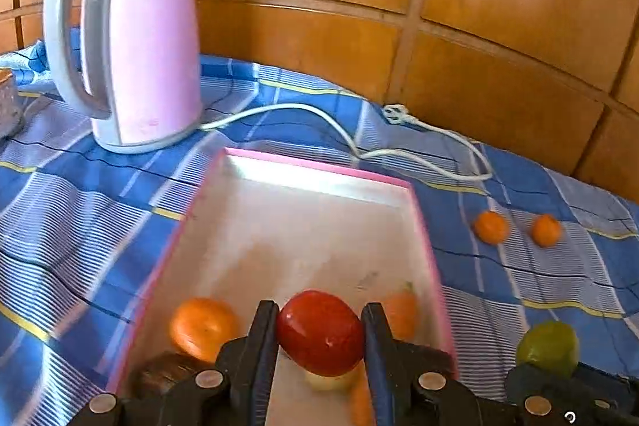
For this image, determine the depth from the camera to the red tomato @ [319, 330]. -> Depth: 0.106 metres.
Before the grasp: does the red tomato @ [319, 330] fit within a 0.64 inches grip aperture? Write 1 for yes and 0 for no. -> 0
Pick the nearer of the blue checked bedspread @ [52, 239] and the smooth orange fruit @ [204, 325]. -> the smooth orange fruit
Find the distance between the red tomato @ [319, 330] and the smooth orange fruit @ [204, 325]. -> That's roughly 0.102 metres.
